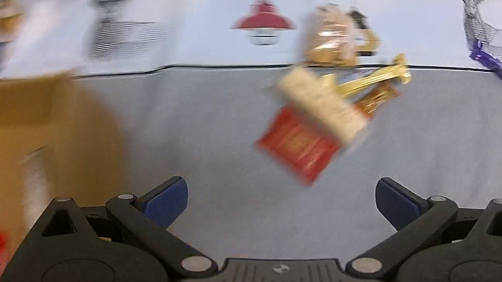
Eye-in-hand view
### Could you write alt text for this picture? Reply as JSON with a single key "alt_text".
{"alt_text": "Two dark gripper jaws above a grey surface with a cluster of small, blurry items and a brown box to the left"}

### From the camera, how far is the cardboard box near 38,122?
26.2 centimetres.

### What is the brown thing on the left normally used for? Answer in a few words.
Holding or storing things

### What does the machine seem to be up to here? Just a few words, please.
Picking up small items

### Would the red packet near 297,145 make it through a 8.4 centimetres-wide passage?
Yes.

